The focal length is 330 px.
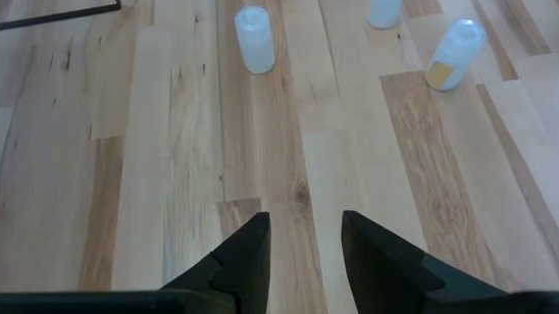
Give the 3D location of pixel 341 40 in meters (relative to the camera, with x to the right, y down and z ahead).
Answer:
(0.068, -0.129, 0.371)

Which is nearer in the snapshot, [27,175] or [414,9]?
[27,175]

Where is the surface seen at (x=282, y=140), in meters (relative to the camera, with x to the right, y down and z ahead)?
(0.002, -0.016, 0.319)

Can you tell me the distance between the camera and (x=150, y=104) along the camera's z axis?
0.35m

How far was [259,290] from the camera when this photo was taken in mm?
79

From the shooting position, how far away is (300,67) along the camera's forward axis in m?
0.36

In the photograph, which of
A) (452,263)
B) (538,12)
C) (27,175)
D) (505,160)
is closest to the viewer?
(452,263)

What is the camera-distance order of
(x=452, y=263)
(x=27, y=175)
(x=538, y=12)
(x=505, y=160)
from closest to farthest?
(x=452, y=263) < (x=505, y=160) < (x=27, y=175) < (x=538, y=12)

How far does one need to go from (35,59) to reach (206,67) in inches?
8.35

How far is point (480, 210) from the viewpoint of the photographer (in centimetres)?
27.7

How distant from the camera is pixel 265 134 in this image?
1.061 ft

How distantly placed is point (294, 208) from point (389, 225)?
81mm

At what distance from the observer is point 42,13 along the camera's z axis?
0.42 metres

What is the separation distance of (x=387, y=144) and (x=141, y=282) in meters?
0.25

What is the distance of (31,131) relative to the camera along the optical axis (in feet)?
1.13

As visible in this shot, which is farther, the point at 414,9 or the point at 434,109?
the point at 414,9

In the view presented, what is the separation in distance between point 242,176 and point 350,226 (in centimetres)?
21.7

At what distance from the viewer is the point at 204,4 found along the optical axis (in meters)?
0.41

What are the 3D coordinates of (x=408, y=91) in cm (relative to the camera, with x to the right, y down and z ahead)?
(12.9, -6.6, 33.5)

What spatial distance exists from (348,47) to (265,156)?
0.16 m

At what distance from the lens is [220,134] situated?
0.33m

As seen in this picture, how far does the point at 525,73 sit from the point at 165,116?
36.7 centimetres

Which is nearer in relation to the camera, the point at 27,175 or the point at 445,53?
the point at 445,53
